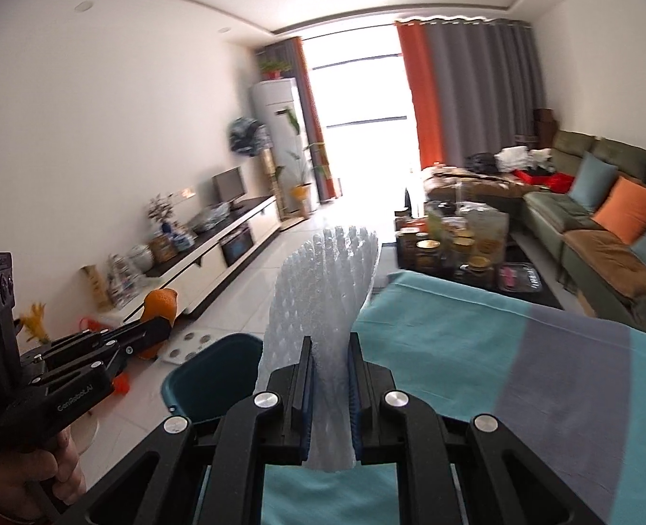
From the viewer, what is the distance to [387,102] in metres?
3.394

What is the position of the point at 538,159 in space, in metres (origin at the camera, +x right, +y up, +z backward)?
(2.105, 1.042, -2.186)

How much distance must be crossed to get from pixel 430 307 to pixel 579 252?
1.362 meters

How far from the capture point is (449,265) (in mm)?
1043

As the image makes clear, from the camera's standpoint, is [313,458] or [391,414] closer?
[391,414]

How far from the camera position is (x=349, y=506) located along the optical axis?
6.80 inches

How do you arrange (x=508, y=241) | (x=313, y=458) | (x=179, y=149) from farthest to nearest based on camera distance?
(x=179, y=149) → (x=508, y=241) → (x=313, y=458)

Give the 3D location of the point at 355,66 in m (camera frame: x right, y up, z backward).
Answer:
(0.415, 2.615, -3.247)

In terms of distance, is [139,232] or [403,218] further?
[139,232]

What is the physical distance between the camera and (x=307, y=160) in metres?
3.562

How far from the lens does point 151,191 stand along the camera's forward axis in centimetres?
194.5

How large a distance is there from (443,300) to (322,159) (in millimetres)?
3609

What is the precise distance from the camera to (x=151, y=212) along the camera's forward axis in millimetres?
1914

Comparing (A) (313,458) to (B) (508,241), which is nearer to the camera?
(A) (313,458)

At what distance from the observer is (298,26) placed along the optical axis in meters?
2.731

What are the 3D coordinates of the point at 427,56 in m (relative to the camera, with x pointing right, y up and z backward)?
(1.262, 2.541, -2.773)

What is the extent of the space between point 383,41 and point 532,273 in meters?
3.585

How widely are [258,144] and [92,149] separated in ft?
6.361

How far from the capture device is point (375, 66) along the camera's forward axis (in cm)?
318.0

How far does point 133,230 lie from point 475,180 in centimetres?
274.7

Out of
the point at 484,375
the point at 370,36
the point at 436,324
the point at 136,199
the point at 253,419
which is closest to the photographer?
the point at 253,419

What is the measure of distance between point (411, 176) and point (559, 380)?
12.586 feet

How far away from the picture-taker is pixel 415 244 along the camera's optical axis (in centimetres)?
115.9
